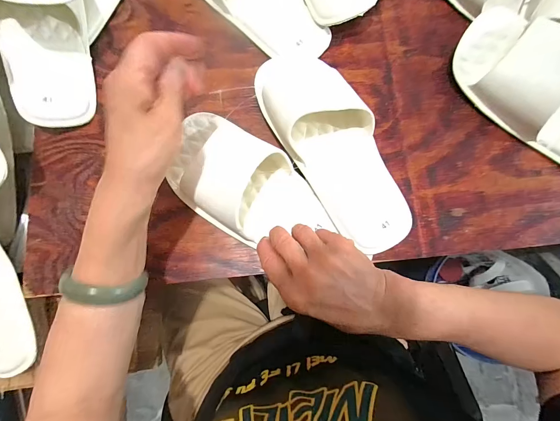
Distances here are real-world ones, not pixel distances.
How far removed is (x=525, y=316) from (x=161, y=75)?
0.367m

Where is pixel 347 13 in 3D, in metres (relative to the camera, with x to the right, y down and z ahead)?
(0.080, -0.233, 0.350)

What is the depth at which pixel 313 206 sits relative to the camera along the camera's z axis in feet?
1.061

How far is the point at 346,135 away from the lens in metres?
0.334

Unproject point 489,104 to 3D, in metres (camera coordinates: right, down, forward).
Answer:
(0.246, -0.124, 0.343)

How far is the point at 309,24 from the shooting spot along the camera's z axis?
0.372 metres

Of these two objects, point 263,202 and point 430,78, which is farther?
point 430,78

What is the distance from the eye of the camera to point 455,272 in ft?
2.480

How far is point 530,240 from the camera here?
32.1cm

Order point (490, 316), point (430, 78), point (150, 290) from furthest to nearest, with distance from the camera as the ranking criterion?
1. point (150, 290)
2. point (430, 78)
3. point (490, 316)

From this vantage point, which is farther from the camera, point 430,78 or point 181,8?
point 181,8

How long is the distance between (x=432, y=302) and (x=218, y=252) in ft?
0.702

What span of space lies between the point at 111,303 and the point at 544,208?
458 millimetres

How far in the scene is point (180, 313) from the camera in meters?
0.490

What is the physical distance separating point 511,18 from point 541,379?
37.6 centimetres

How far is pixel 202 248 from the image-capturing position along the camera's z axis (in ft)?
1.080

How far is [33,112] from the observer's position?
33.2 cm

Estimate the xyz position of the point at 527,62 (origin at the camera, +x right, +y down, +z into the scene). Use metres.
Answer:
(0.266, -0.159, 0.315)

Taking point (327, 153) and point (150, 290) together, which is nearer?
point (327, 153)

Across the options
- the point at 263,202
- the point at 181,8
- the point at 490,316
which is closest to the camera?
the point at 490,316

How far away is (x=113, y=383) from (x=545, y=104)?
50.6 cm

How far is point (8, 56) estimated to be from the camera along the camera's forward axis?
336 millimetres

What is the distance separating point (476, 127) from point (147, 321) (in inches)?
18.42
